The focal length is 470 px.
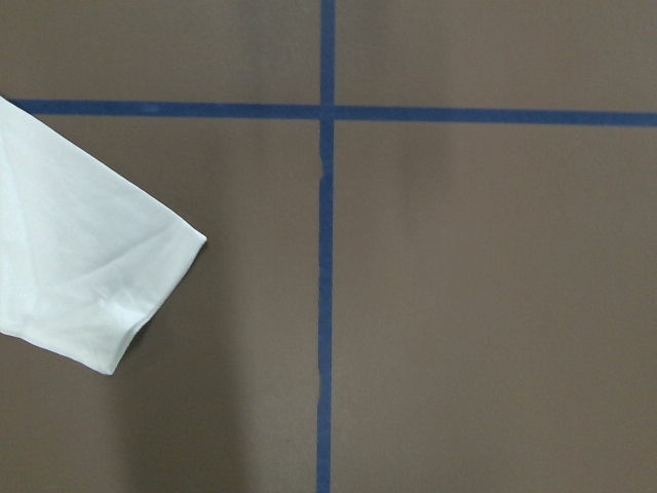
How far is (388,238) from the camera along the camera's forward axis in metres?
0.339

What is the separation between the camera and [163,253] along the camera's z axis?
1.082 ft

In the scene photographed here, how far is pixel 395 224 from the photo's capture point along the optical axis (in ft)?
1.113

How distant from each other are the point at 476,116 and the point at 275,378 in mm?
236

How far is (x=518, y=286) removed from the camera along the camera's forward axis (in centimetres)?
34.7

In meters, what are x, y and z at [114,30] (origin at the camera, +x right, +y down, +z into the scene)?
(-0.146, -0.145, 0.320)

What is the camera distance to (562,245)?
347 mm

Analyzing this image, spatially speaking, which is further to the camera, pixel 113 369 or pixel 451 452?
pixel 451 452

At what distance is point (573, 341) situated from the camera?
1.154ft

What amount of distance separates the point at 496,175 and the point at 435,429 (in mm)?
191

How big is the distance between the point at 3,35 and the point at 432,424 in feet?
1.321

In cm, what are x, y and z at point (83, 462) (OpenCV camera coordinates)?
(-17.4, 15.4, 33.4)

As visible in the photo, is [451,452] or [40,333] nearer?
[40,333]

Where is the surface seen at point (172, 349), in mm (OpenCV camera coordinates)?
(-111, 74, 335)

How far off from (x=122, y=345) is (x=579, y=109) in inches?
14.30

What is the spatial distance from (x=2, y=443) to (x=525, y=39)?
46.6cm

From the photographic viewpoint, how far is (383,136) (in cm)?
33.5

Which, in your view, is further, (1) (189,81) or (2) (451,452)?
(2) (451,452)

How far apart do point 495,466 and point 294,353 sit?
6.81 inches

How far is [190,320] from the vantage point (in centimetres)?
33.5

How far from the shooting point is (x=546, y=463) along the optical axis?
0.355m
